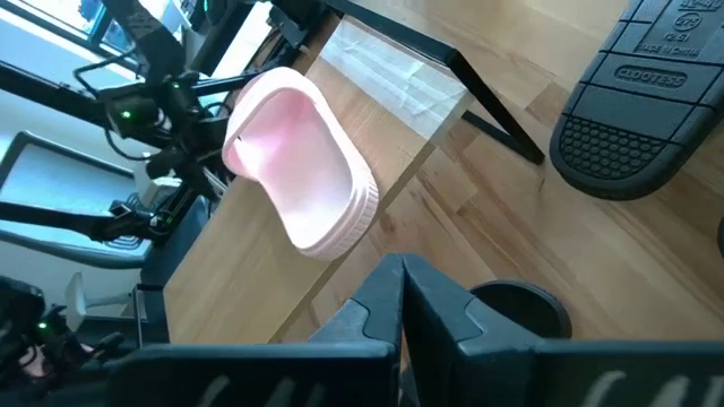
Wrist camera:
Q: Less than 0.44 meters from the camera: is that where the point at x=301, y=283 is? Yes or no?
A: Yes.
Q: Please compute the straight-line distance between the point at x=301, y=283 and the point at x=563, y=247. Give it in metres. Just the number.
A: 0.225
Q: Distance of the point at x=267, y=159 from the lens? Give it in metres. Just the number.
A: 0.342
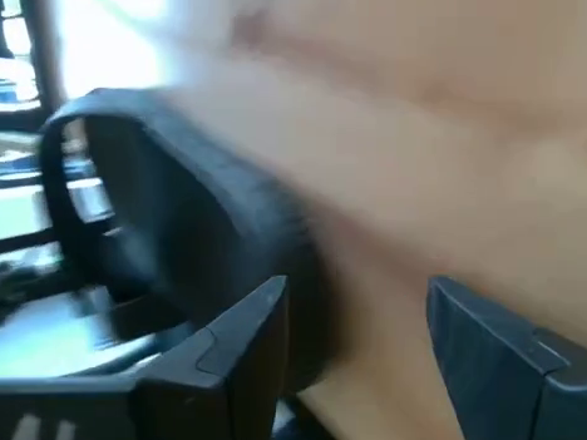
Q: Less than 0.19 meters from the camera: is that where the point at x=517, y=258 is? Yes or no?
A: Yes.
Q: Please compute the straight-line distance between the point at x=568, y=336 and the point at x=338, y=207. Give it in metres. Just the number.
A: 0.081
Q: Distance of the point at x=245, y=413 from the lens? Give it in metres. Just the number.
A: 0.067
